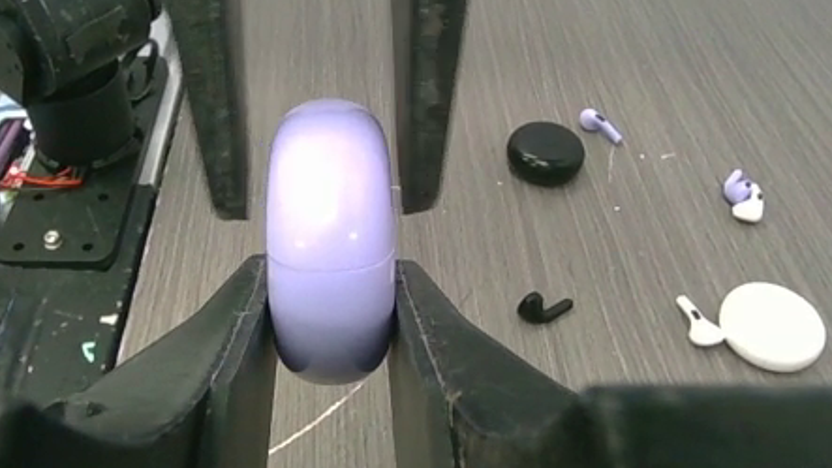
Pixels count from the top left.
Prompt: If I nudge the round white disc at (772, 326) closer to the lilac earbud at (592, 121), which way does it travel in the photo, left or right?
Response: Left

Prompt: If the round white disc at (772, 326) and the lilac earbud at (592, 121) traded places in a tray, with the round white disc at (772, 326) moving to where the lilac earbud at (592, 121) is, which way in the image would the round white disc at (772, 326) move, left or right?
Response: Left

